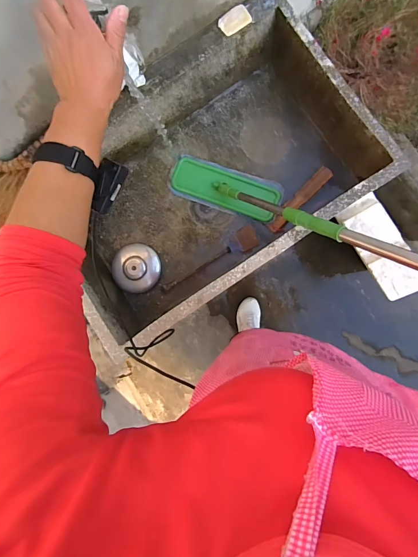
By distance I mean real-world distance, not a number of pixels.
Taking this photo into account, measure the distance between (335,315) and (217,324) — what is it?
0.525 metres

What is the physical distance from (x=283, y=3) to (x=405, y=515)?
83.7 cm

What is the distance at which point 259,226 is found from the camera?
2.814 ft

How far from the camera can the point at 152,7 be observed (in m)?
0.515

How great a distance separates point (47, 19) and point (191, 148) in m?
0.562

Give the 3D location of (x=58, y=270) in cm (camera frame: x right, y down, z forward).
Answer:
(-16.2, -1.2, 34.0)

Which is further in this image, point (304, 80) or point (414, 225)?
point (414, 225)

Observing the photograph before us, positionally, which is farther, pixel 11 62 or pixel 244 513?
pixel 11 62

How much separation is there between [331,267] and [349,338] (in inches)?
12.33

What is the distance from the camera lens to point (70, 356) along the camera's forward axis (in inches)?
10.61

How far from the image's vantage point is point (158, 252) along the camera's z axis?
894 millimetres

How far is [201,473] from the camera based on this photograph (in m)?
0.201

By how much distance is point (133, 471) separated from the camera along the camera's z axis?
18.7 centimetres

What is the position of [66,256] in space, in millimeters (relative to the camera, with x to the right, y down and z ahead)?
(-157, -27, 348)

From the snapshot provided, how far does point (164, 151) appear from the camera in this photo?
86.6 centimetres

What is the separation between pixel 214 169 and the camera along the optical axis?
844mm

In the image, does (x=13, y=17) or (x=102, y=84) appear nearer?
(x=102, y=84)

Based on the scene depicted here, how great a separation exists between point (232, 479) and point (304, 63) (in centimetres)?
78.7

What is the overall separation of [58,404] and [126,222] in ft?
2.457

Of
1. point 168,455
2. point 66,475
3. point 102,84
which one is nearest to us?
point 66,475

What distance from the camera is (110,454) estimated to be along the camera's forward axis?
19.0 cm

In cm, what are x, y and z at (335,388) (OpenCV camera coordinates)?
(10.5, 8.9, 27.8)

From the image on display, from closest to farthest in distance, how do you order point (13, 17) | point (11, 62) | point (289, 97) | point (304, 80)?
point (13, 17), point (11, 62), point (304, 80), point (289, 97)
